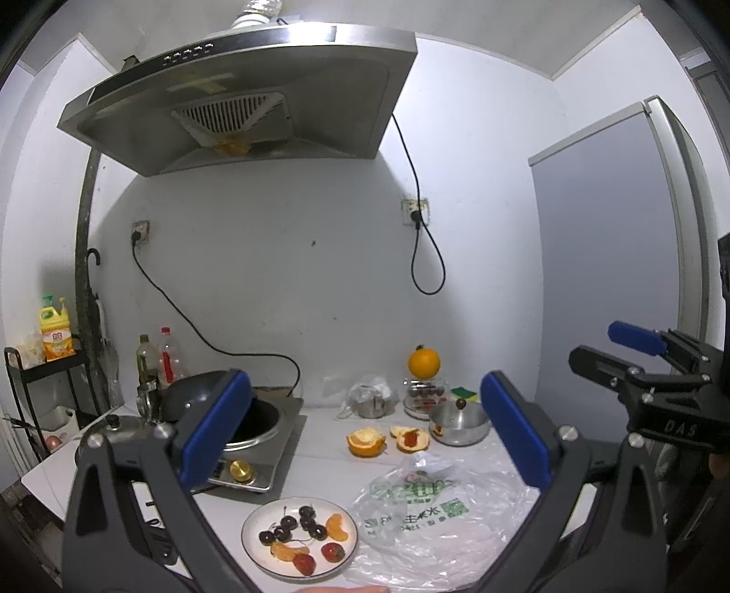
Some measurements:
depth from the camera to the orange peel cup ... 59.4 cm
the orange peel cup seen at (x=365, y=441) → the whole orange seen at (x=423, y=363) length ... 27.8 cm
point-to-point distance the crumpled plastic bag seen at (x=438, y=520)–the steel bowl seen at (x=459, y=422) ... 29.6 cm
